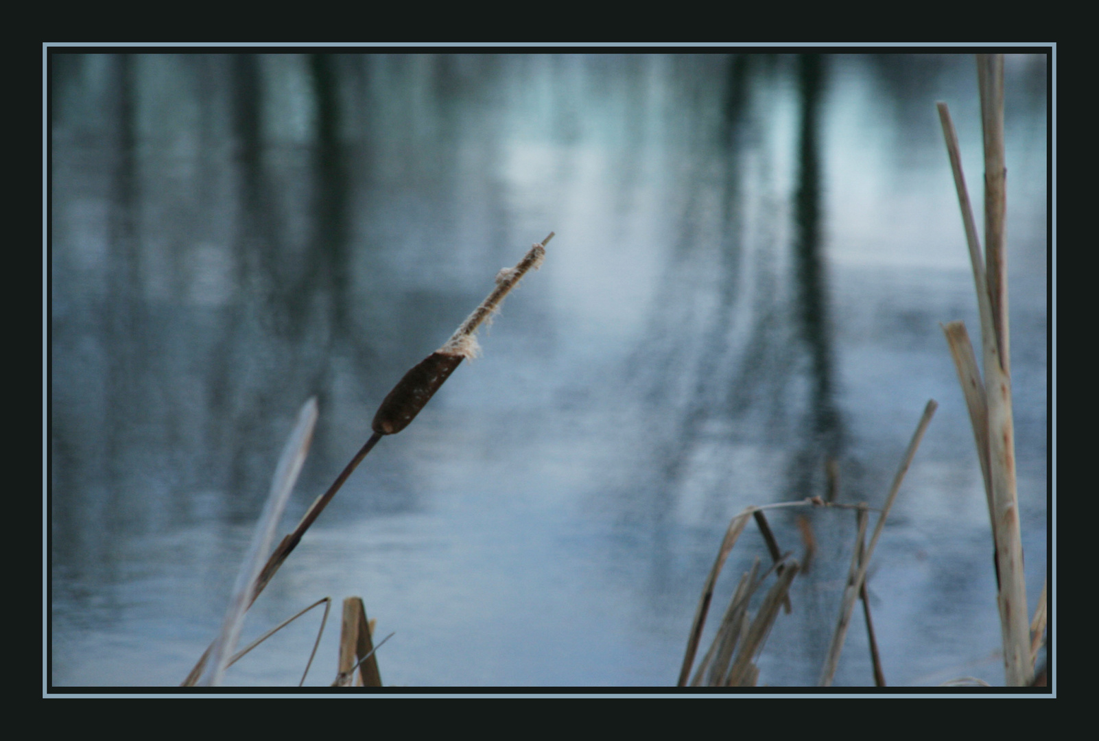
Query: Okay, the clump of dried reed near (x=995, y=375) versus the curved reed blade near (x=261, y=541): which one's closer to the camera?
Result: The curved reed blade is closer.
Query: How far should the jaws open to grab the bent dry stem near (x=401, y=410) in centimetres?
Result: My estimate is 2.1 centimeters.
Query: gripper aperture needed for the curved reed blade near (x=261, y=541) in centimetres?
Result: Maybe 1.2 centimeters.
Query: Estimate how far from the lens the bent dry stem near (x=401, y=410) is. (Unit: centimetres)
Result: Somewhere near 72.4 centimeters.
